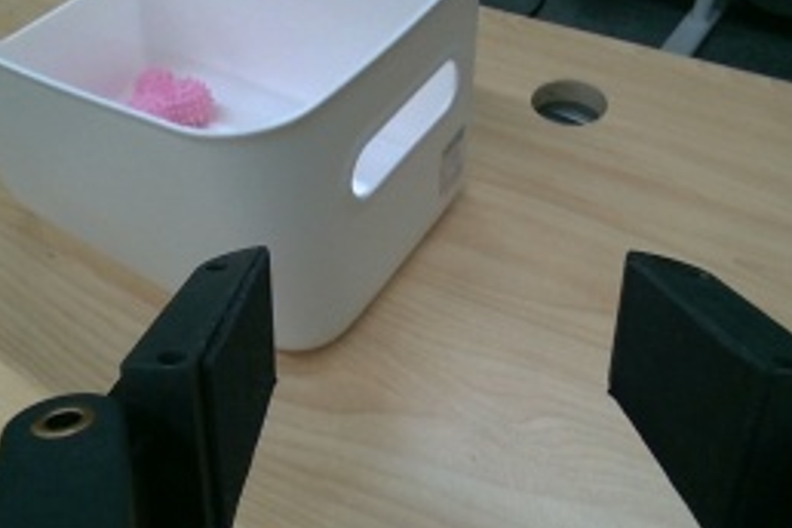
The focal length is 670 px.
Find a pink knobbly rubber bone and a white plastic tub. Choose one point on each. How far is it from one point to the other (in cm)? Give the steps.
Pink knobbly rubber bone: at (176, 99), depth ≈ 42.4 cm
White plastic tub: at (302, 4), depth ≈ 39.4 cm
Offset in the image plane ≈ 9.7 cm
Depth offset = 42.4 - 39.4 = 3.0 cm
Straight-line distance = sqrt(offset in the image plane^2 + depth offset^2) = sqrt(9.7^2 + 3.0^2) = 10.2 cm
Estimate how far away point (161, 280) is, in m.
0.351
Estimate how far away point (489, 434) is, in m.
0.302
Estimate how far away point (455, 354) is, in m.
0.329
